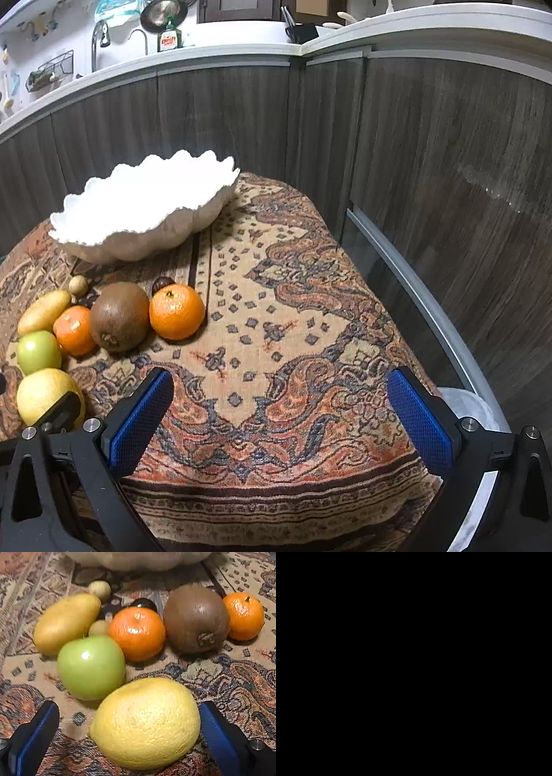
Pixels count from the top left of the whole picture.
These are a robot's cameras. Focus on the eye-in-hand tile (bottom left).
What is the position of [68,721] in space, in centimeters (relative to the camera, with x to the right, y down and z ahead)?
(-5.2, 4.4, 14.5)

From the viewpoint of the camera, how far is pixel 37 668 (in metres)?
0.172

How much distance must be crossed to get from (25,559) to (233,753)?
401 mm

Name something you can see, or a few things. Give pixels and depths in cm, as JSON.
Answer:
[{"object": "big yellow citrus", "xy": [146, 721], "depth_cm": 9.7}, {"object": "yellow mango", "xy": [65, 623], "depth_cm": 16.2}, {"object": "brown kiwi", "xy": [195, 619], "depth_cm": 14.5}, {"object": "green apple", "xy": [91, 666], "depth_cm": 13.0}]

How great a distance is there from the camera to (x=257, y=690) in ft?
0.502

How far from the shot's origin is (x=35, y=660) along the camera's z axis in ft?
0.578

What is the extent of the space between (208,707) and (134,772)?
66 mm

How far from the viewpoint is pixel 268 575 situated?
0.799 feet

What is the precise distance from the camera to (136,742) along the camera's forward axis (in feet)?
0.313

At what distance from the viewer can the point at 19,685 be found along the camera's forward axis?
162mm

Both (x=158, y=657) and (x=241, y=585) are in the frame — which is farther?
(x=241, y=585)

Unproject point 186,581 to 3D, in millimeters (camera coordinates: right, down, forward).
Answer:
(61, -103, 240)

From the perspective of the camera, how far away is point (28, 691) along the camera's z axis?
0.522ft

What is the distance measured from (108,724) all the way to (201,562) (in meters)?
0.264

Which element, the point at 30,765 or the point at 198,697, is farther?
the point at 198,697

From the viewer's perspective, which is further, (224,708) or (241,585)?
(241,585)

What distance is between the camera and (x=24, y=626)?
0.203 metres

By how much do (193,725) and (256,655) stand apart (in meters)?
0.117
